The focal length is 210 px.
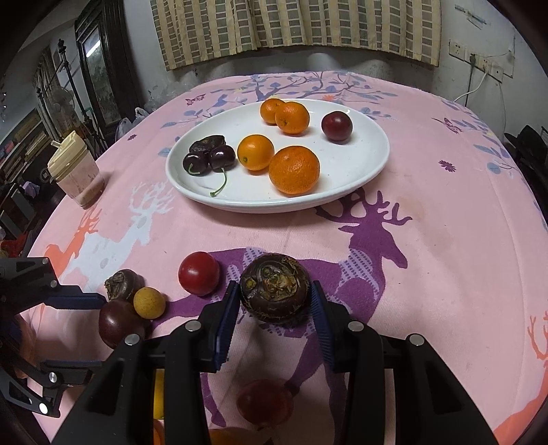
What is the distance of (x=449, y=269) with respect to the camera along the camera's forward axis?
0.12m

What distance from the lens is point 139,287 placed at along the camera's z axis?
150 mm

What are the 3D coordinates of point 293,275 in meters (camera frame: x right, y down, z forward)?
(0.010, 0.023, 0.115)

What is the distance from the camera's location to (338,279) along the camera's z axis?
139 millimetres

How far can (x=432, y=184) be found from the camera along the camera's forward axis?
18.1 centimetres

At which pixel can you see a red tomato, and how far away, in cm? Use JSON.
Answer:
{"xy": [198, 277], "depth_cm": 13.4}

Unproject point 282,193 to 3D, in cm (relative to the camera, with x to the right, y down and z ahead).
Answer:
(0.6, -3.6, 18.7)

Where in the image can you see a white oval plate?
(370, 160)

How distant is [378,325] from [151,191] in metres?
0.28

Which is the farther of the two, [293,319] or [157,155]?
[157,155]

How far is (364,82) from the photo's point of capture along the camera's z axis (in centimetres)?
40.8

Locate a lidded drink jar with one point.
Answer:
[77,170]

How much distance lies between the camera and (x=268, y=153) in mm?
195

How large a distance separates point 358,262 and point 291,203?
6.4 centimetres

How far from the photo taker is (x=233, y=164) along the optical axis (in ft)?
0.74

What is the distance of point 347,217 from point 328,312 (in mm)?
103

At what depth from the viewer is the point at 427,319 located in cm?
10.9

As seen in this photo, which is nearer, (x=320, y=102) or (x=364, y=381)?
(x=364, y=381)

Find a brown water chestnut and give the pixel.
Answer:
(275, 292)

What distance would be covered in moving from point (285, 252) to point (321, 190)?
68 millimetres

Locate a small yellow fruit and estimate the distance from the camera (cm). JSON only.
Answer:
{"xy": [148, 302], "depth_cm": 12.7}

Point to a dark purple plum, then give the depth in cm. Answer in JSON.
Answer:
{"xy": [114, 323], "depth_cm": 10.3}

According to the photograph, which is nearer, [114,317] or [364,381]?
[364,381]
